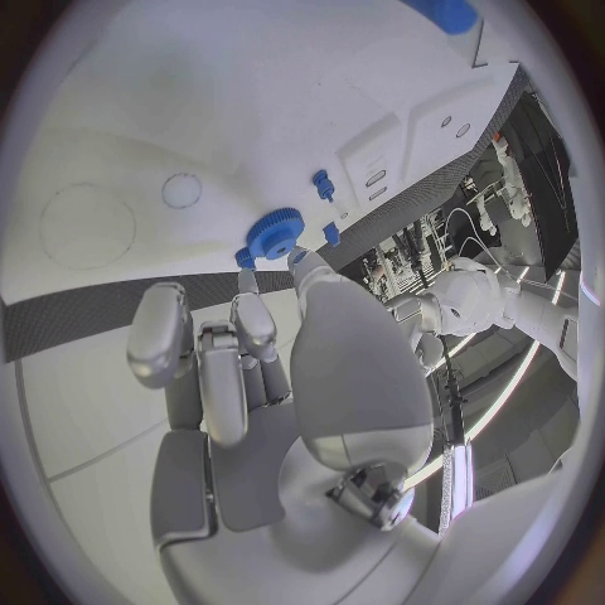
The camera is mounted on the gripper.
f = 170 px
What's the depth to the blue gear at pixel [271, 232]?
5.8 inches

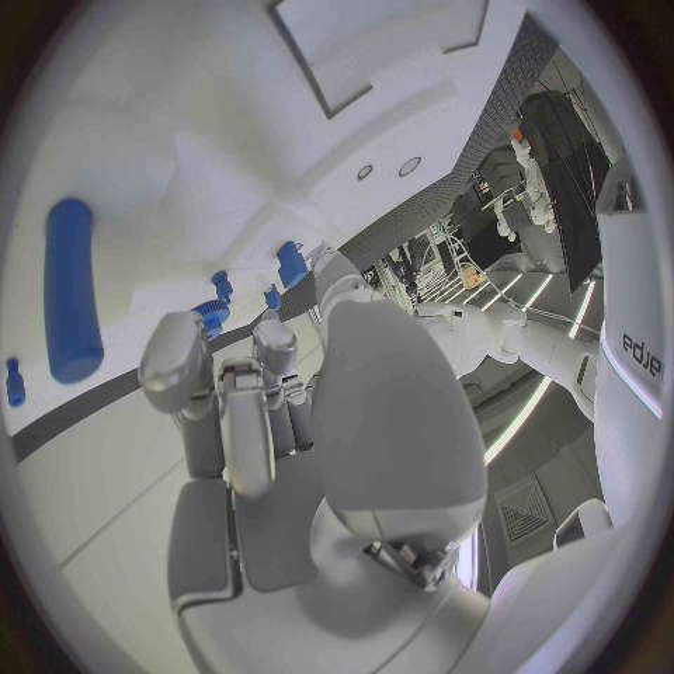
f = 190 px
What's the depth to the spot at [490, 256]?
91.1 inches

